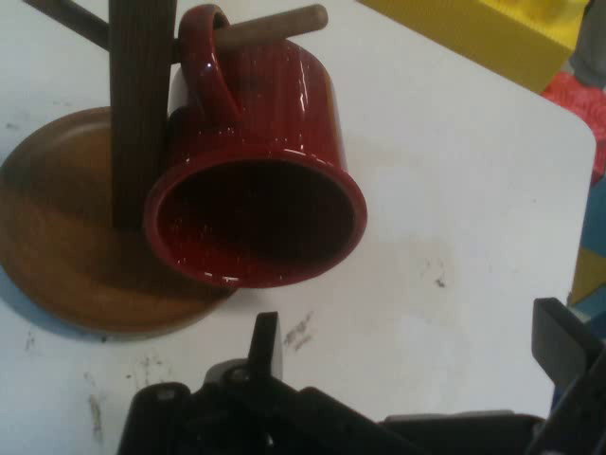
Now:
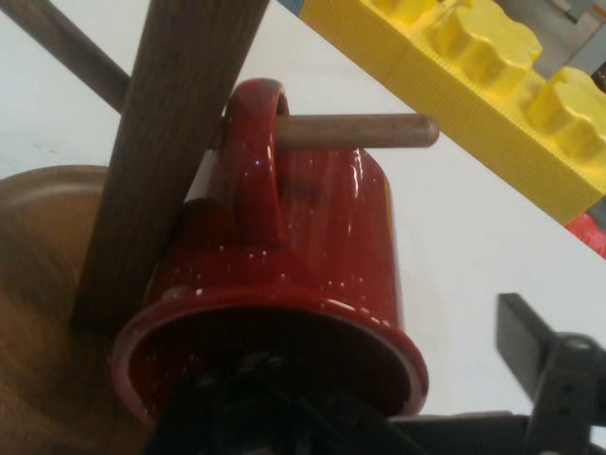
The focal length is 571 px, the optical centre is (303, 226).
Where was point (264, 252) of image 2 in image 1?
[228, 128]
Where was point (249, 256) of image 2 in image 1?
[219, 133]
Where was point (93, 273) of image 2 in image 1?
[119, 177]
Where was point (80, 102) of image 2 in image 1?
[78, 60]
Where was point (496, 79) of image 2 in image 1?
out of view
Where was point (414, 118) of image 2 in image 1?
[307, 10]
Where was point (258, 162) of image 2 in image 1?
[207, 65]
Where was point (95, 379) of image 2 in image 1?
[140, 260]
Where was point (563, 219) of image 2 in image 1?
[541, 82]
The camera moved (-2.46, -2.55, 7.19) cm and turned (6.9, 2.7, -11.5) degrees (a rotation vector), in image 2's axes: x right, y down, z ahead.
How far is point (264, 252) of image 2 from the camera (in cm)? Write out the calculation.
Match in image 1: (228, 128)
Lens distortion: small
Without the rotation = (228, 128) rotated by (-6.9, -2.7, 11.5) degrees = (216, 181)
Shift in y = 181 - 252 = -71 px
Pixels from centre = 181 - 226 = -45 px
Depth = (focal length · move down - pixels from centre · move ahead) / shift = (571 · (-2.55) - (-45) · 7.19) / (-71) = (-1456.05 - (-323.55)) / (-71) = -1132.5 / (-71) = 16.0 cm
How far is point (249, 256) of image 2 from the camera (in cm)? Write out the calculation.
Match in image 1: (219, 133)
Lens distortion: small
Without the rotation = (219, 133) rotated by (-6.9, -2.7, 11.5) degrees = (206, 184)
Shift in y = 184 - 256 = -72 px
Pixels from centre = 184 - 226 = -42 px
Depth = (focal length · move down - pixels from centre · move ahead) / shift = (571 · (-2.55) - (-42) · 7.19) / (-72) = (-1456.05 - (-301.98)) / (-72) = -1154.07 / (-72) = 16.0 cm
